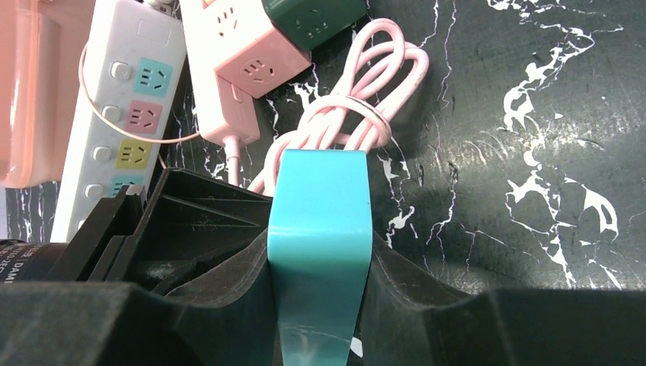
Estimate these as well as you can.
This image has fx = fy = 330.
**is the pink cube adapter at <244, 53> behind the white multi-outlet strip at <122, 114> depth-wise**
No.

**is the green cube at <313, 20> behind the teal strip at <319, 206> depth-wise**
Yes.

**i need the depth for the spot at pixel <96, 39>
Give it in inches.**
Approx. 11.5in.

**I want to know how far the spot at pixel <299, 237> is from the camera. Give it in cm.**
Approx. 9.9cm.

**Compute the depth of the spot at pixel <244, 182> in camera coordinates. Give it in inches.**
Approx. 12.6in.

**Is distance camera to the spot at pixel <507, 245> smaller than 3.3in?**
No.

